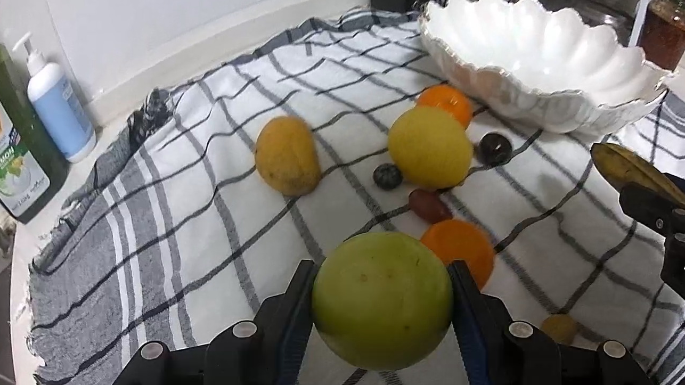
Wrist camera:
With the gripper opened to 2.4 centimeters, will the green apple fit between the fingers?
No.
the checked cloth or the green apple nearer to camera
green apple
